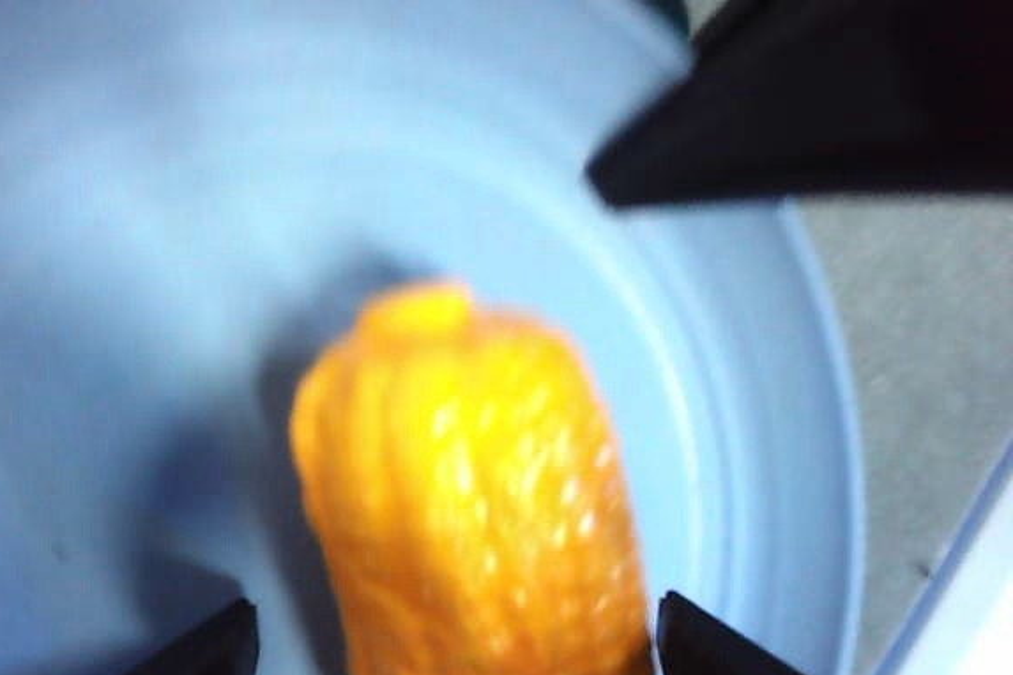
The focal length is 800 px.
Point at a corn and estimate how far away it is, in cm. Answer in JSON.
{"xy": [481, 566], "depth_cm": 10.6}
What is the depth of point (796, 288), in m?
0.25
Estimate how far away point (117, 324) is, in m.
0.14
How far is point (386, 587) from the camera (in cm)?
11.1
